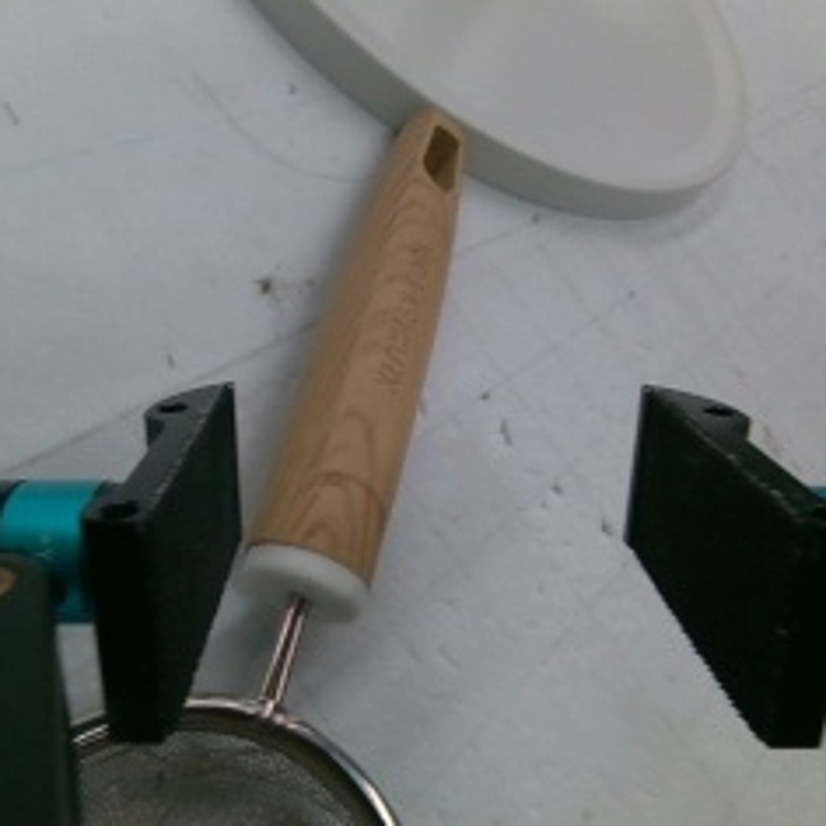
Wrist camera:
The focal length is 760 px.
[request] What gripper opening do I need for the wooden handle (inches)? Number only.
[reply] 0.8
